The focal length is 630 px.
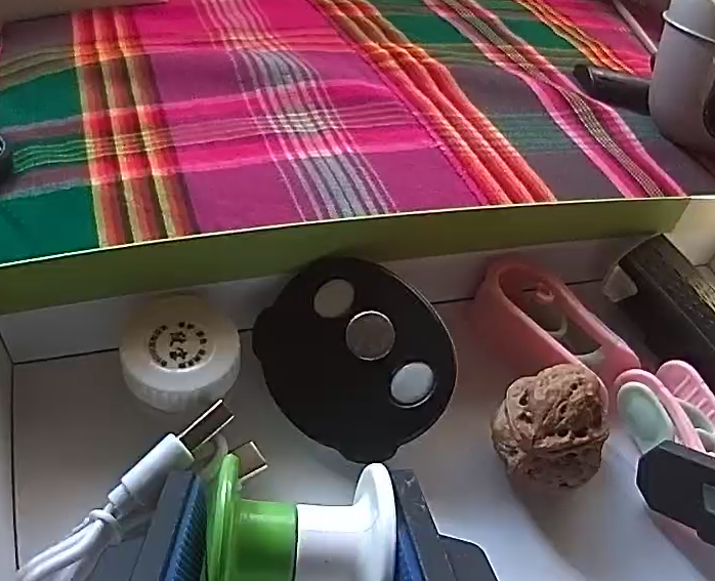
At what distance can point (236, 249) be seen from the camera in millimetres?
140

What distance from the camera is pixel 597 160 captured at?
0.253 meters

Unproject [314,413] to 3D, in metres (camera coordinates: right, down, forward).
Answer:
(-0.009, 0.027, 0.139)

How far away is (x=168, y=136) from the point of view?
0.213 meters

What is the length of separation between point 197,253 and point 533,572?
106 mm

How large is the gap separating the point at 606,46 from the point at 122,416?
0.351m

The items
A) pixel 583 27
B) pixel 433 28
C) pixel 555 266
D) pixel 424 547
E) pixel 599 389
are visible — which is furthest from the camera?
pixel 583 27

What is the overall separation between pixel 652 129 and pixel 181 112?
0.218m

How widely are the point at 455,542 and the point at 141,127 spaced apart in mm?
182

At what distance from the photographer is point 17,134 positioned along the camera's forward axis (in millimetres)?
202

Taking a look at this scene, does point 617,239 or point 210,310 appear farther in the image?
point 617,239

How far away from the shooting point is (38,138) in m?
0.202

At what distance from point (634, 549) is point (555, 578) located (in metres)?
0.025

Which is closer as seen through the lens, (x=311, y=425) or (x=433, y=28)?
(x=311, y=425)

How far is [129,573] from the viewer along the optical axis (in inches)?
3.25

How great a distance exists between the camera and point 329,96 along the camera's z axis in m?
0.242

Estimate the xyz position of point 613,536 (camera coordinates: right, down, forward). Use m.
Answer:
(0.065, 0.060, 0.140)

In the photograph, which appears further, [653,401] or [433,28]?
[433,28]

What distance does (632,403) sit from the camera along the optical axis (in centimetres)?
15.3

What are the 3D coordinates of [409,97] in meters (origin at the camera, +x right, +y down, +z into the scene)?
(0.023, -0.080, 0.255)

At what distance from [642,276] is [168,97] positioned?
0.179 meters

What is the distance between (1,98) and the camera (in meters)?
0.217

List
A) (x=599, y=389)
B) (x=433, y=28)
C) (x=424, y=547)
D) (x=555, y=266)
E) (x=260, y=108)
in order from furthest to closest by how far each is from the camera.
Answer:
(x=433, y=28) > (x=260, y=108) > (x=555, y=266) > (x=599, y=389) > (x=424, y=547)
